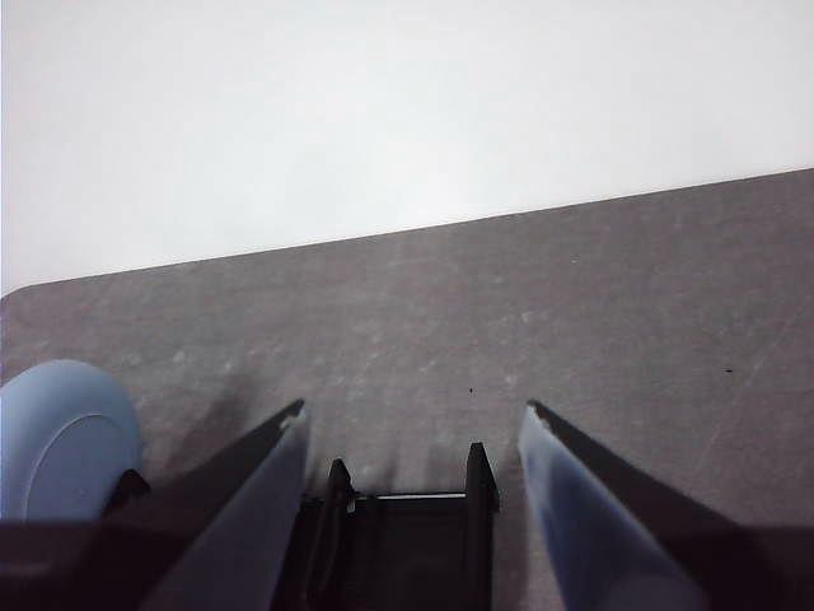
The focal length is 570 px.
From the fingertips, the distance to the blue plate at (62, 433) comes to 36.8 centimetres.
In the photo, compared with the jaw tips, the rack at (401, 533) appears lower.
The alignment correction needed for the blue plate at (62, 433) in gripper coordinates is 24.5 centimetres left and 15.6 centimetres down.
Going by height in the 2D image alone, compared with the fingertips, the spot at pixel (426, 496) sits lower.
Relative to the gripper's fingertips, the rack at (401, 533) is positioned 1.2 centimetres left, 26.2 centimetres down and 24.2 centimetres forward.
